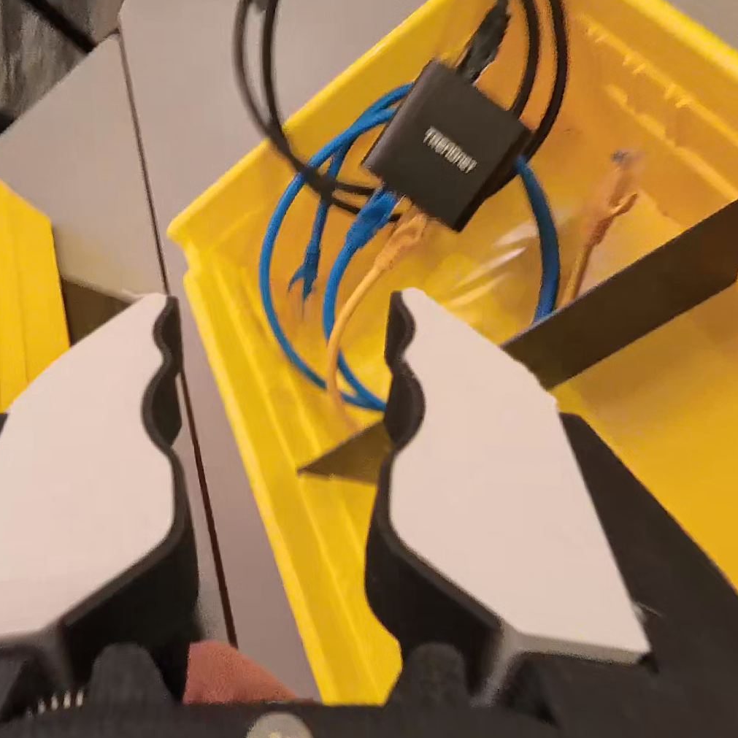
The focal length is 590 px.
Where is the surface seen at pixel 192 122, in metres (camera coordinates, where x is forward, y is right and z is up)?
(0.475, -0.154, 0.212)

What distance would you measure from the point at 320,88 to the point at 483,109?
0.219 metres

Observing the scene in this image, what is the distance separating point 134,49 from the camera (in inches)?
21.54

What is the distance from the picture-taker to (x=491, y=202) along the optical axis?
1.087 feet

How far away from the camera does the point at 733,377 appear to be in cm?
26.6

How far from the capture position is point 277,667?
0.316 meters

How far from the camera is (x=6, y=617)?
59mm

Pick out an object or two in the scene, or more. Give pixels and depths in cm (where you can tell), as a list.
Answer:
- yellow plug (614, 197): 24.8 cm
- blue cord (268, 246)
- yellow cord (390, 258)
- large yellow bin (720, 478): 25.9 cm
- black divider (659, 288): 24.5 cm
- small black switch (447, 152): 24.7 cm

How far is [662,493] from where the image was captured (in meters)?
0.266

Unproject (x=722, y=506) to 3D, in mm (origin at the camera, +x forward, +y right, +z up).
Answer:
(257, 134, -52)

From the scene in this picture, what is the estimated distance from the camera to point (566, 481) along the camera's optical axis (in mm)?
85

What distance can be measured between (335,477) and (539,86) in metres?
0.226

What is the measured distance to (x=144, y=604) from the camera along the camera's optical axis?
0.067 metres
